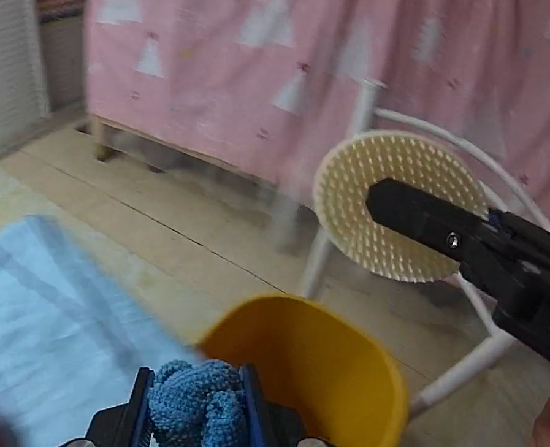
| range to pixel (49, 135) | 1.85m |
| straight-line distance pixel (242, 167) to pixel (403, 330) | 0.81m |
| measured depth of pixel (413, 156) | 0.15m |
